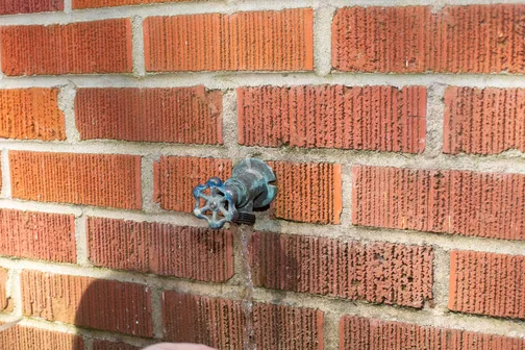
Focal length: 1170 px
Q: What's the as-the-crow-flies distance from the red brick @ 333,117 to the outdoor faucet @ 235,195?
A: 127 mm
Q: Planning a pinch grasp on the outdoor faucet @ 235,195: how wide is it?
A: 51 mm
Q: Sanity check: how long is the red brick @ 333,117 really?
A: 184 mm
